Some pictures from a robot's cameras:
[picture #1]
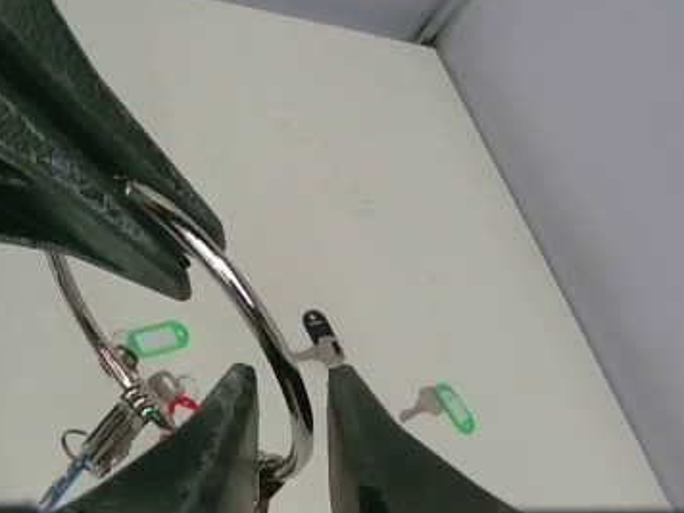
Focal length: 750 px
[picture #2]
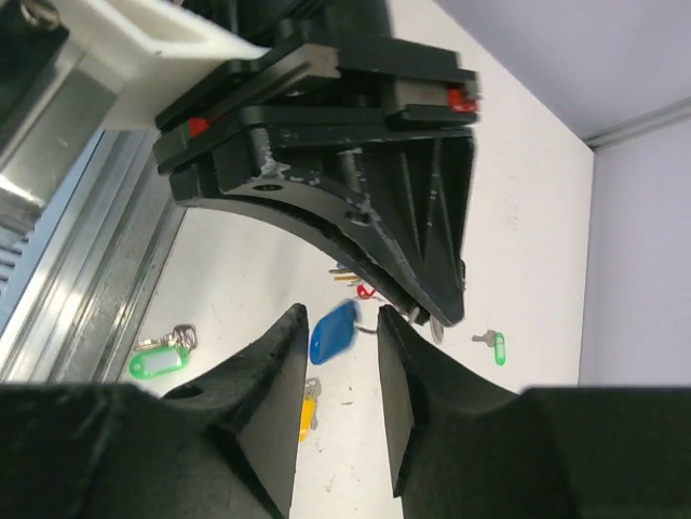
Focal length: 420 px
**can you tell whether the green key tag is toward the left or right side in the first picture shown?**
left

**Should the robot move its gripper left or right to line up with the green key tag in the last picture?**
left

